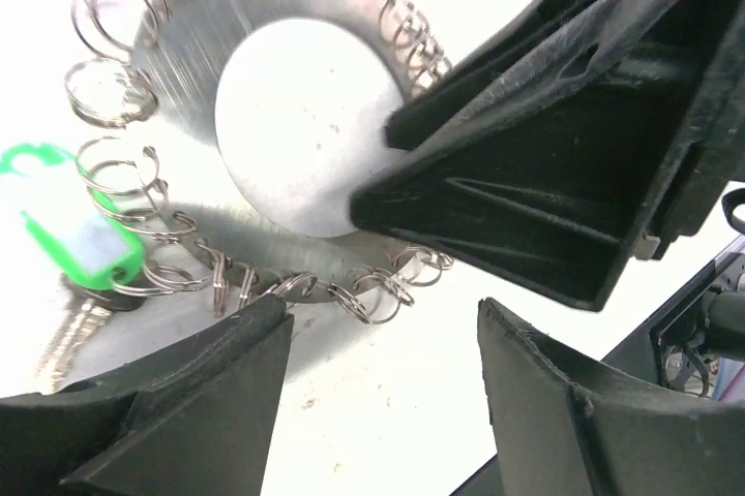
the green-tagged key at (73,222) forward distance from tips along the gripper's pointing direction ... 0.4in.
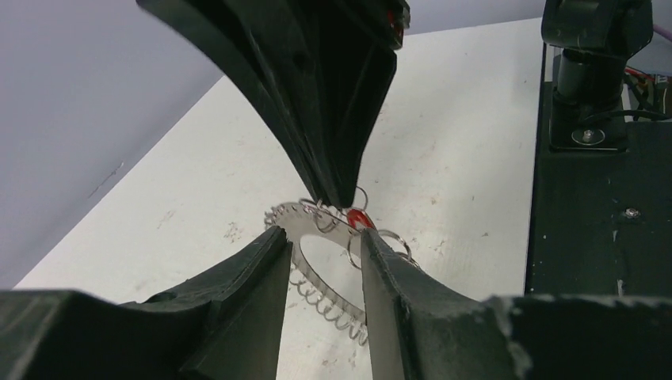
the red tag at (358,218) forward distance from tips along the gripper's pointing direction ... 0.9in.
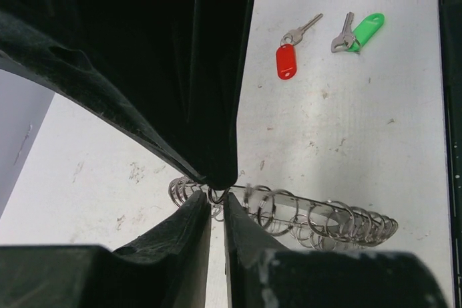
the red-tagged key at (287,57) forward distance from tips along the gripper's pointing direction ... 8.9in.
